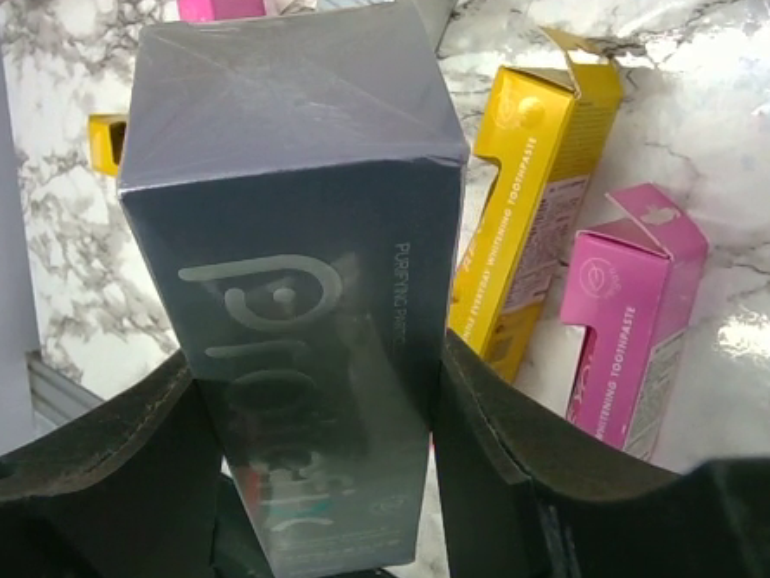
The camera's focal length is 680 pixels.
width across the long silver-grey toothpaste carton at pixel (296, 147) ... 4 cm
